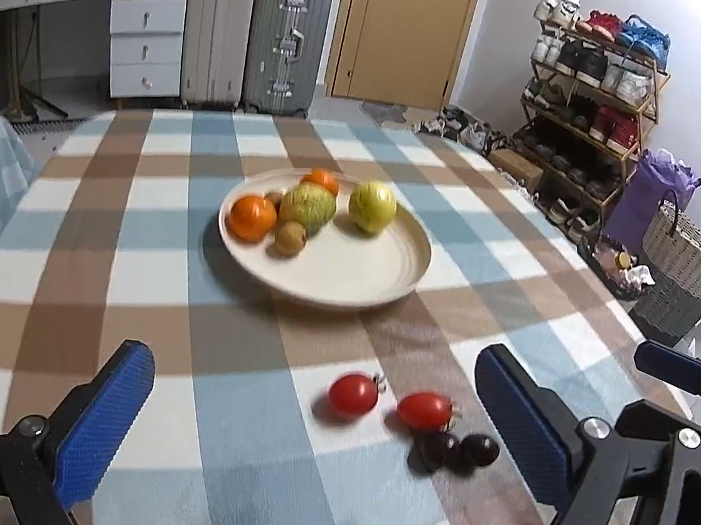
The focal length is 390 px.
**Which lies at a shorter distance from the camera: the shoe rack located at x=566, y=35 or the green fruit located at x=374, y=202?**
The green fruit.

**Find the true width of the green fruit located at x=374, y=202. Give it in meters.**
0.05 meters.

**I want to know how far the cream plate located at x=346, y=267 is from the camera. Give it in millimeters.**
346 millimeters.

